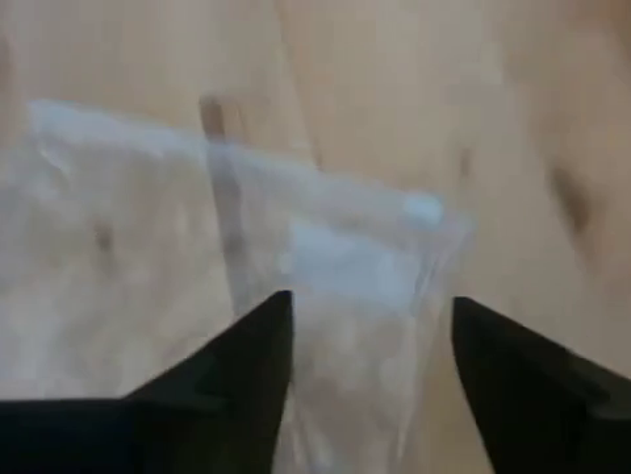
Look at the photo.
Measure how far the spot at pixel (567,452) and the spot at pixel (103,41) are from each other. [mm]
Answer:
Estimated: 240 mm.
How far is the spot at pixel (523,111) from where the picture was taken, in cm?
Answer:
It's about 16.9 cm away.
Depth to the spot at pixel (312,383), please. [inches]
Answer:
6.0 in.
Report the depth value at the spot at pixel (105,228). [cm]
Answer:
The camera is 18.3 cm from the spot at pixel (105,228).
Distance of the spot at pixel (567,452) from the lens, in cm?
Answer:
Around 6.0 cm.
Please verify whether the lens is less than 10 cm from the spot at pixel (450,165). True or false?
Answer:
False
